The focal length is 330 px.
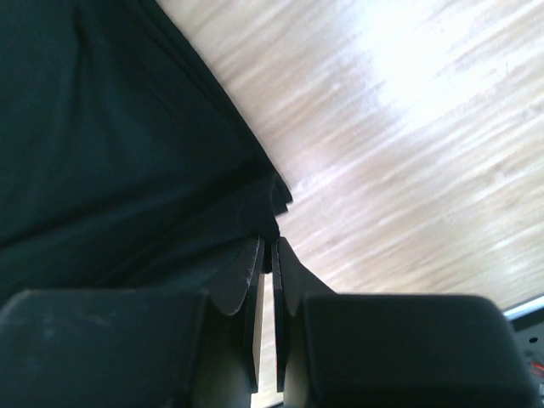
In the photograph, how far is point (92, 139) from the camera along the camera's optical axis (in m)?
0.187

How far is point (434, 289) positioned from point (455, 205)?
69 mm

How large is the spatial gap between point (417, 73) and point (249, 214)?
0.394 ft

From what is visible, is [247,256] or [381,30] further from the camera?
[381,30]

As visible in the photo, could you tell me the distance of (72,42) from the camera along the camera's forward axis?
164mm

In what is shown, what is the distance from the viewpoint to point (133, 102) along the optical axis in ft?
0.579

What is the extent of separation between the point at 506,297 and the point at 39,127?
0.326 m

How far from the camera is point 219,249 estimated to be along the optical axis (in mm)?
214

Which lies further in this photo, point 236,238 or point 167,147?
point 236,238

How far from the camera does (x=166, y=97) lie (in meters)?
0.176

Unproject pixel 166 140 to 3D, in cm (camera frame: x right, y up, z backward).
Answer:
(-6.0, 3.5, -18.7)

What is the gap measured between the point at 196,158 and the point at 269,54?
6.9 cm

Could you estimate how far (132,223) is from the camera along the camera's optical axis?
0.697 ft

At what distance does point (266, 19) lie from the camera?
0.527ft

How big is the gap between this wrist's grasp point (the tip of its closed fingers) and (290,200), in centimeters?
6.0

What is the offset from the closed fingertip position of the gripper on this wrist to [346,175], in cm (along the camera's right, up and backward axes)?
(4.6, 3.5, -4.9)

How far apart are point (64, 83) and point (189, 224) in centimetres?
10.3

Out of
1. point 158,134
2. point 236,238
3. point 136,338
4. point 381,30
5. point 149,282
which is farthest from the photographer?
point 149,282

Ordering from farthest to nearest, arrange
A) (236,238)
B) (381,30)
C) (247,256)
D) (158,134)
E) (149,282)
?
(149,282)
(236,238)
(158,134)
(381,30)
(247,256)

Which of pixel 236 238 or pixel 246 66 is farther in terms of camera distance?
pixel 236 238

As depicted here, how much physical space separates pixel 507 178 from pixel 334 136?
109mm

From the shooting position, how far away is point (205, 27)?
0.534 ft

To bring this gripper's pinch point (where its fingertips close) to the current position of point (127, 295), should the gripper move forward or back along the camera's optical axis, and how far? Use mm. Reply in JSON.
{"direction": "back", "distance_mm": 115}

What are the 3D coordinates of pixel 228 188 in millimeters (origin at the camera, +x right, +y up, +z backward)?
(-27, 9, -201)

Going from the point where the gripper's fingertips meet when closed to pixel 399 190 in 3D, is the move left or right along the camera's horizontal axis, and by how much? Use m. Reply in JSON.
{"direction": "right", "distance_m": 0.080}

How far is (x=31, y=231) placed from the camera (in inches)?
8.53

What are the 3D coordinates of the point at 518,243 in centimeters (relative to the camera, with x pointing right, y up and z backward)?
(16.3, -2.7, -21.9)
